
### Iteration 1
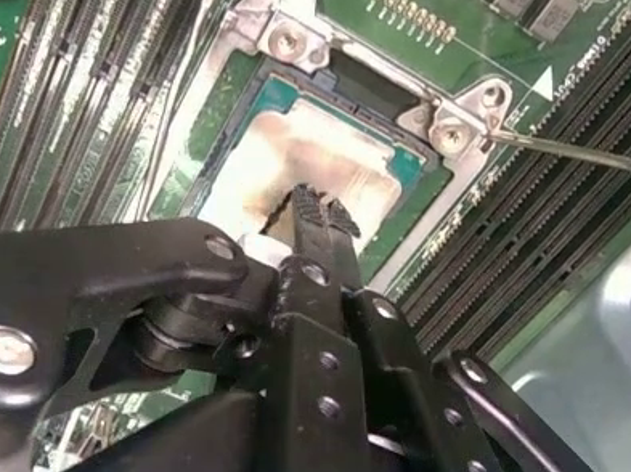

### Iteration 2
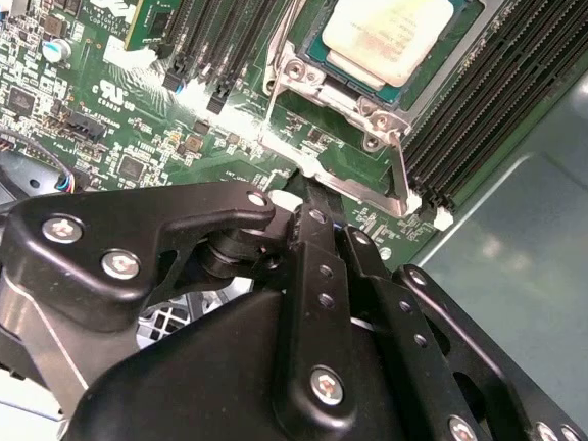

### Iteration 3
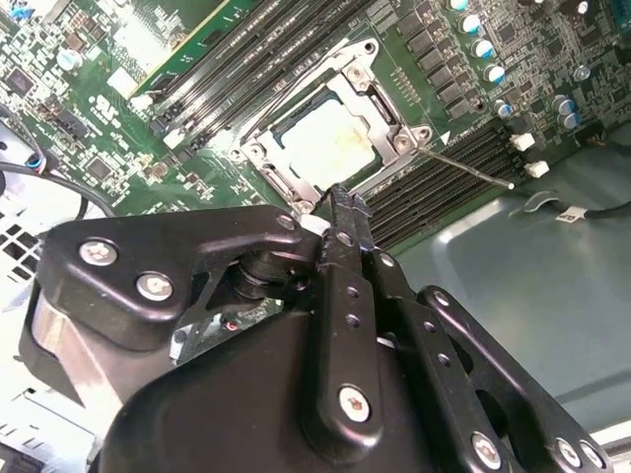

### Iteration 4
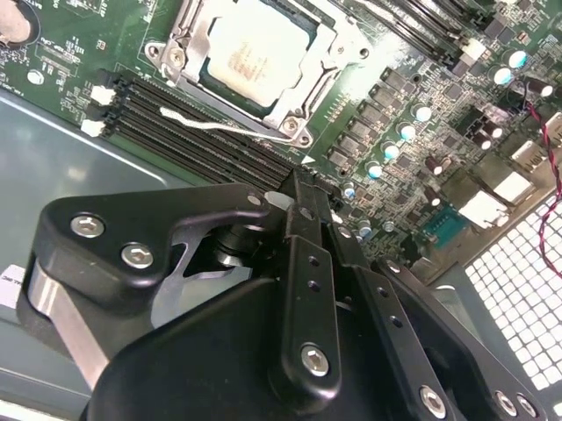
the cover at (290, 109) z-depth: 19.1 cm
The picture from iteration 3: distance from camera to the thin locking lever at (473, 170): 22.9 cm
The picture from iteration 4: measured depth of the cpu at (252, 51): 17.2 cm
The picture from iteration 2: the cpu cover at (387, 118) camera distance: 18.7 cm
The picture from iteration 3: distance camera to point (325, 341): 7.3 cm
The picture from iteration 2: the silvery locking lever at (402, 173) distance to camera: 19.4 cm
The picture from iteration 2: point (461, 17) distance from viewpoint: 16.8 cm
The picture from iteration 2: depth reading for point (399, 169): 19.7 cm
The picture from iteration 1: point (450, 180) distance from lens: 17.1 cm
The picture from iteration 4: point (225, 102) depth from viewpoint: 19.1 cm
